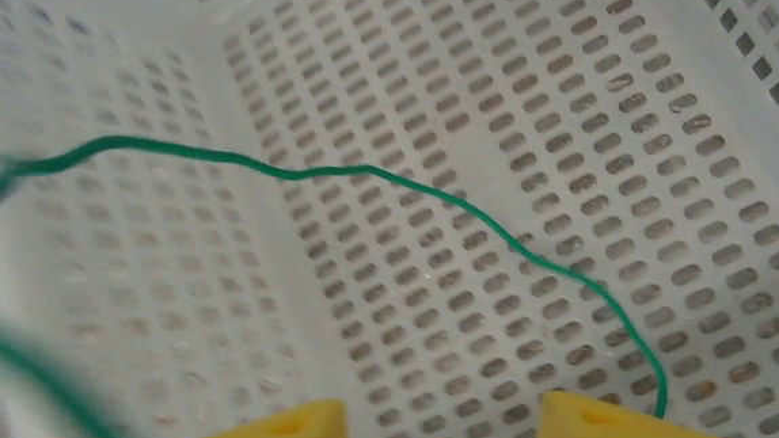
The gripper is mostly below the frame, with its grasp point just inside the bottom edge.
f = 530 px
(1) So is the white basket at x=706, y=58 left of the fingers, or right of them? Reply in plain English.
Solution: Looks like right.
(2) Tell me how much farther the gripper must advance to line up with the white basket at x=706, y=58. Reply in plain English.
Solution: 131 millimetres along the approach axis.
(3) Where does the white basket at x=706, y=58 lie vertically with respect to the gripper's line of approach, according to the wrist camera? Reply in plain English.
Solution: Approximately 43 millimetres up.
